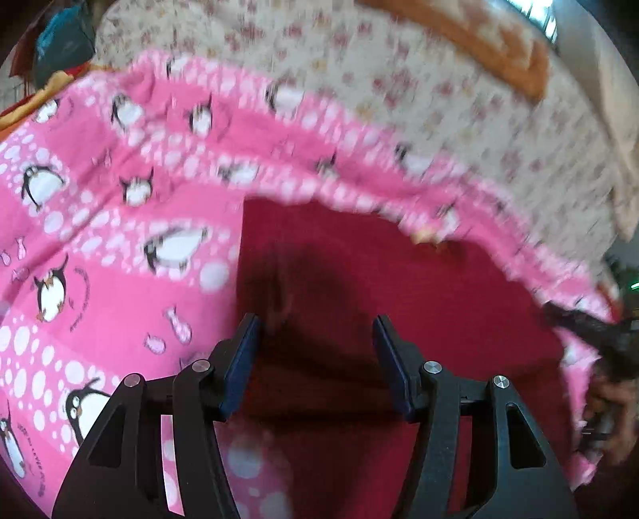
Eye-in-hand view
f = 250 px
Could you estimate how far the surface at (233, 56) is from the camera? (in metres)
0.264 metres
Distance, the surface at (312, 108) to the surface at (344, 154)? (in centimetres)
7.4 centimetres
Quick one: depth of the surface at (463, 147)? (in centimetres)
31.1 centimetres
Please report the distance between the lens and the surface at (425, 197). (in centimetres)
31.9 centimetres
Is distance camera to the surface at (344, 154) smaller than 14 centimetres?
No
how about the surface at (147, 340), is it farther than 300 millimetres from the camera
No
